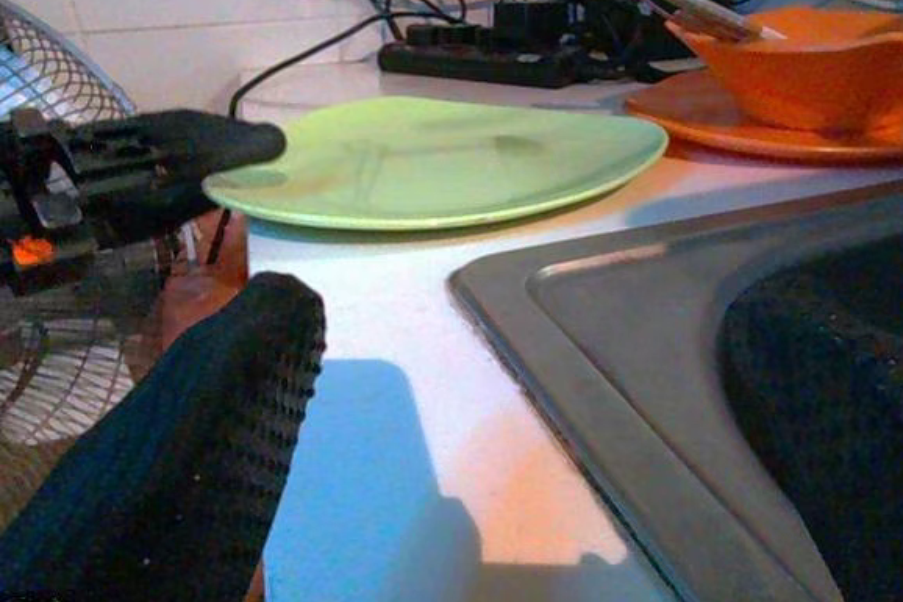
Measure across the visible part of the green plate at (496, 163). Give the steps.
Physical size ≈ 19.5 cm
Edge pixels: (269, 163), (650, 163)
Apparent size = 650 - 269 = 381 px
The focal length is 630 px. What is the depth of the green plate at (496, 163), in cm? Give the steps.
Distance from the camera = focal length * physical size / apparent size = 630 * 19.5 / 381 = 32.2 cm
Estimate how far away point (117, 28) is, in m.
0.70
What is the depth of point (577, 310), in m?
0.19
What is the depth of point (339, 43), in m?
0.77
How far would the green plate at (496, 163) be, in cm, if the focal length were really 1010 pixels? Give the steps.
Distance from the camera = focal length * physical size / apparent size = 1010 * 19.5 / 381 = 51.7 cm
